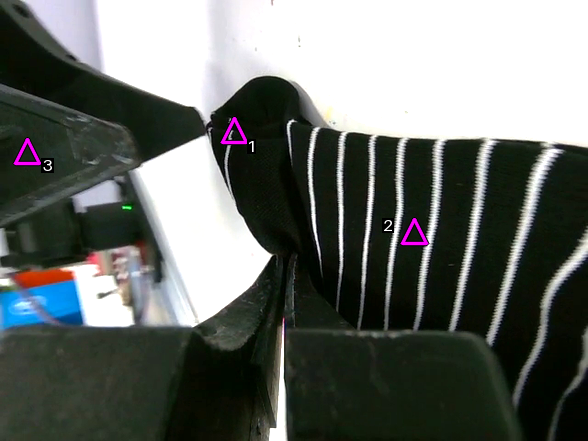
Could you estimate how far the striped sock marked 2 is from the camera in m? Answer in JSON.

{"estimate_m": 0.097}

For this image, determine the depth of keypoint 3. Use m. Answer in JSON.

{"estimate_m": 0.114}

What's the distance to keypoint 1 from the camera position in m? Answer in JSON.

{"estimate_m": 0.138}

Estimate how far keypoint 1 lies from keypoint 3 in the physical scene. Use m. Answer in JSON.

{"estimate_m": 0.068}

